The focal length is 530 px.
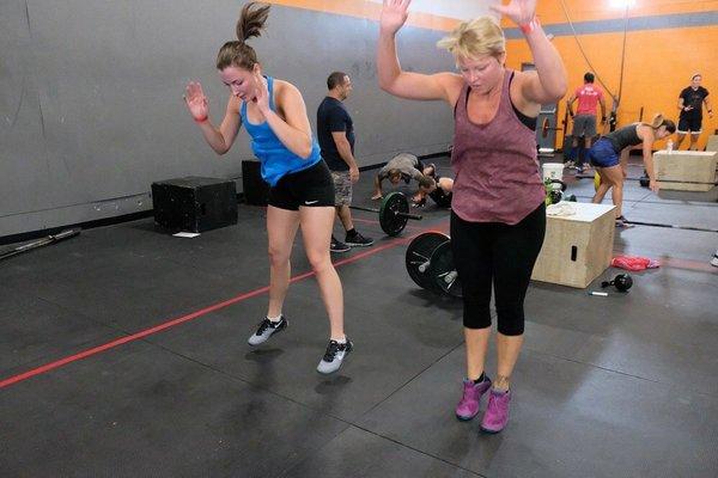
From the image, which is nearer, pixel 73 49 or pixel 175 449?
pixel 175 449

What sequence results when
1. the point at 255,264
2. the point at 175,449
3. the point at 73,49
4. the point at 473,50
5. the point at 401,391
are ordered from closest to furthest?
1. the point at 473,50
2. the point at 175,449
3. the point at 401,391
4. the point at 255,264
5. the point at 73,49

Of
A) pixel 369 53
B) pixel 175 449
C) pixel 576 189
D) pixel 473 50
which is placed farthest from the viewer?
pixel 369 53

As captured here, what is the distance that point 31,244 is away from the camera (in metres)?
4.21

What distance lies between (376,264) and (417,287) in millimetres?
540

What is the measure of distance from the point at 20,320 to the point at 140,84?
3.03 metres

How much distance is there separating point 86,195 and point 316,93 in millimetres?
3400

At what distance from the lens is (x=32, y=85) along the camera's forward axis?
14.5 feet

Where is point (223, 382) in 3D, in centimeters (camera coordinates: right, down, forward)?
(-55, 58, 216)

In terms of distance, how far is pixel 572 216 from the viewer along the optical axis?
325cm

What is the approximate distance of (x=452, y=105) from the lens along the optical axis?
5.34 feet

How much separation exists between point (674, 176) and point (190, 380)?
6.83 meters

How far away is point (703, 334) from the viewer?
8.43ft

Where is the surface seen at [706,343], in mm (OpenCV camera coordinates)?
(1606, 484, 2461)

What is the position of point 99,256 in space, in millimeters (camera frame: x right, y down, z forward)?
(-1960, 131, 4031)

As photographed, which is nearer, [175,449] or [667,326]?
[175,449]

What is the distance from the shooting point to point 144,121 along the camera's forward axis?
17.2ft

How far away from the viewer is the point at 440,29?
32.6 ft

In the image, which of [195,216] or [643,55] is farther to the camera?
[643,55]

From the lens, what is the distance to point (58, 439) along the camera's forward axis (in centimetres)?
180

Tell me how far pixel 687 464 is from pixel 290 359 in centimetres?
150

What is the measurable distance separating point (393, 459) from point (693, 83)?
9788mm

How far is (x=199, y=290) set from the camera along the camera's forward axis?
326 cm
